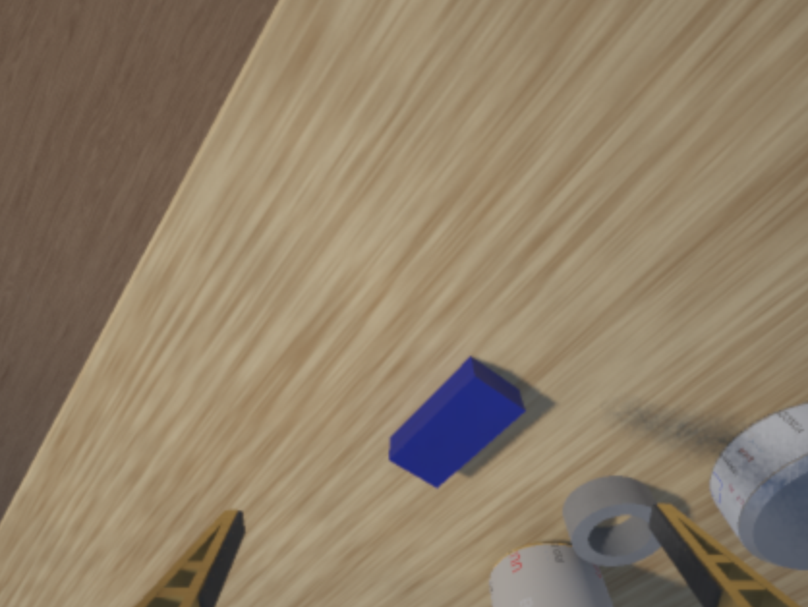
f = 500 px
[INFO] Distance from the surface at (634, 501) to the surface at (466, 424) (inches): 4 in
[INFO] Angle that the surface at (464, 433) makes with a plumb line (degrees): 90 degrees
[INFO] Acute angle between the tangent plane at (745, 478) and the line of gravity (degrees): 0 degrees
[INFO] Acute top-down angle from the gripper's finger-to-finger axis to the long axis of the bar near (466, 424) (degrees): 52 degrees
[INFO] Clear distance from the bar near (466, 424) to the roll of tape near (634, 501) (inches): 3 in
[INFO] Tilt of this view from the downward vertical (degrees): 26 degrees
